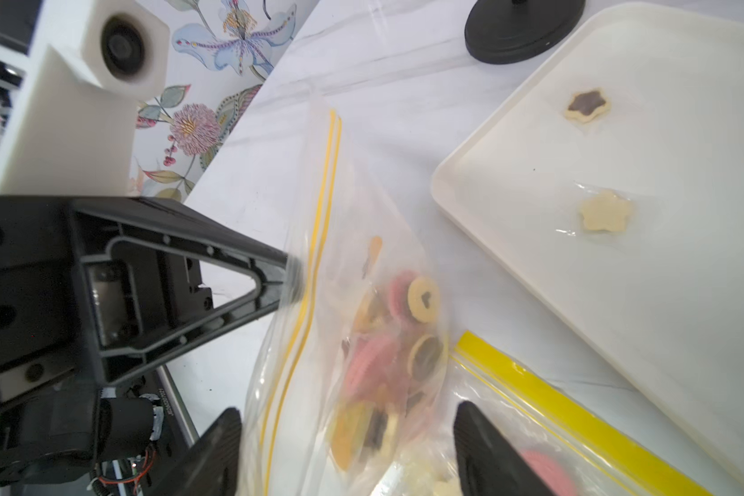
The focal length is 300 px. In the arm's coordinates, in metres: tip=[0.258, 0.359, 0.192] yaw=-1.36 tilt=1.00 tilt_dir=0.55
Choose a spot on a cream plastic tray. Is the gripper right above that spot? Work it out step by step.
Cream plastic tray: pixel (668, 302)
Spot straight below the gripper: (450, 421)
Gap right in the image ≈ 0.147 m
Gap up in the image ≈ 0.066 m
Image right, in the arm's axes = (cos(yaw), sin(yaw)) = (cos(-1.36), sin(-1.36)) = (0.209, -0.978)
Image up, in the arm's axes = (-sin(yaw), cos(yaw)) = (0.978, 0.209)
Move = gap right × image right + gap up × image up = 0.147 × (0.209, -0.978) + 0.066 × (0.978, 0.209) = (0.095, -0.130) m
New position = tip + move = (0.258, 0.359) + (0.095, -0.130) = (0.353, 0.229) m
Distance to move = √(0.095² + (-0.130)²) = 0.161 m
Lined up (within 0.02 m)? 0.161 ≥ 0.02, so no
